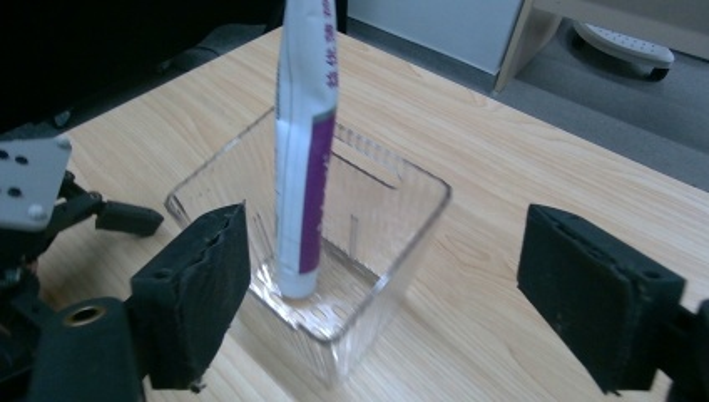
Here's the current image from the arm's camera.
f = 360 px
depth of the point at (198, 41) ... 150.3 centimeters
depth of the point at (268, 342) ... 23.9 centimeters
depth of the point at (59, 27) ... 111.0 centimeters
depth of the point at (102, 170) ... 32.9 centimeters
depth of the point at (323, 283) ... 25.9 centimeters
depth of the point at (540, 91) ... 140.6 centimeters
